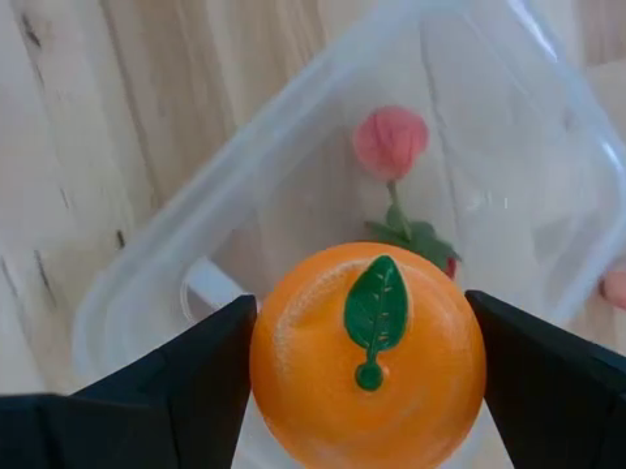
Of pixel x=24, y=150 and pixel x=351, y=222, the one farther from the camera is pixel x=351, y=222.
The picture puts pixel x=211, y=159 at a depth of 16 centimetres.
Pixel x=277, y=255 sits 17 centimetres from the camera.
